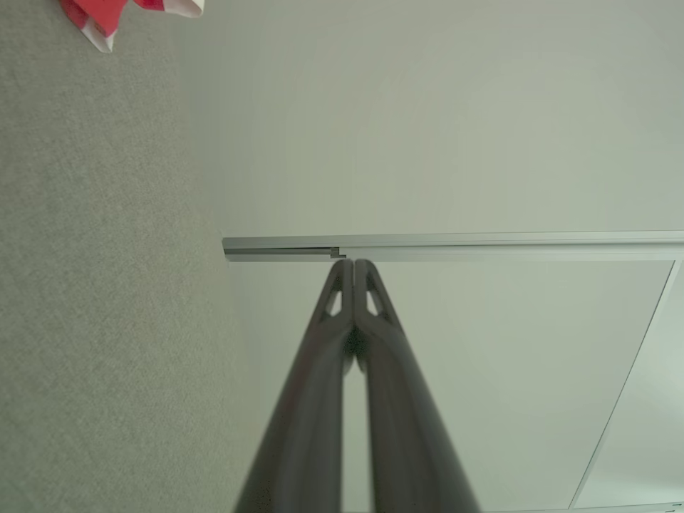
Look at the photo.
Q1. What's the extra depth of the silver rail near (x=548, y=245) beyond the surface at (x=126, y=335)?
A1. 47.5 centimetres

Q2. The surface at (x=268, y=234): more than 150 centimetres from the lens or not?
A2. No

Q3. What's the distance from my viewpoint to the surface at (x=479, y=234)?
A3. 71.7 centimetres

Q4. In this image, is the surface at (x=273, y=262) over 98 centimetres away from the camera?
A4. No

Q5. Distance from the silver rail near (x=548, y=245) to the surface at (x=126, y=335)?
A5. 75.6 centimetres

Q6. The surface at (x=581, y=148) to the surface at (x=624, y=196), how far?
A6. 15.1 centimetres

Q7. I need the actual distance from the surface at (x=479, y=234) to the surface at (x=268, y=234), not the on-screen one.
A7. 44.3 centimetres

